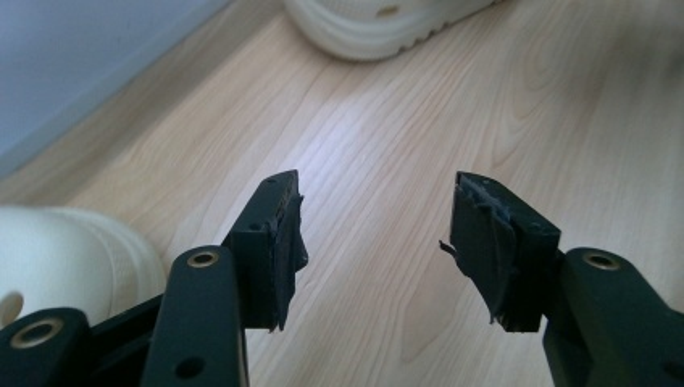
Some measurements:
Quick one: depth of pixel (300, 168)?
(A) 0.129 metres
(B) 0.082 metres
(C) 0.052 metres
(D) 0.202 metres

(D)

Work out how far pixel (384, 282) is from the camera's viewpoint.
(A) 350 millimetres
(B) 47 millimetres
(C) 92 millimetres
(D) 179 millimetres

(D)

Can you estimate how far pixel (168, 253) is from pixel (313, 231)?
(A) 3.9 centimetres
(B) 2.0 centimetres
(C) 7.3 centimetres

(C)

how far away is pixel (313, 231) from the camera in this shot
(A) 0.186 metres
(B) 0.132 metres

(A)

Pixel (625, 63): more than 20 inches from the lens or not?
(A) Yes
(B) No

(B)

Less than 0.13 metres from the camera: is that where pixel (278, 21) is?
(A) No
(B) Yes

(A)

